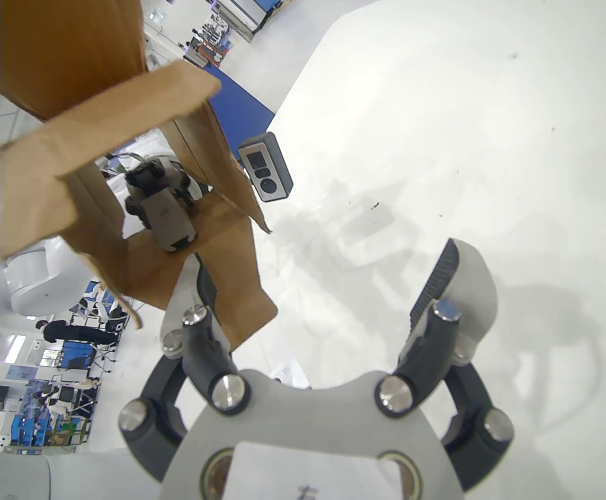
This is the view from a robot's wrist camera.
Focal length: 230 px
* **3D distance between point column 279, row 368 and point column 499, row 104:** 15.1 inches
* **point column 111, row 325/point column 328, row 358 closer to camera:** point column 328, row 358
* **point column 117, row 385 vs point column 279, row 368 nearer:** point column 279, row 368
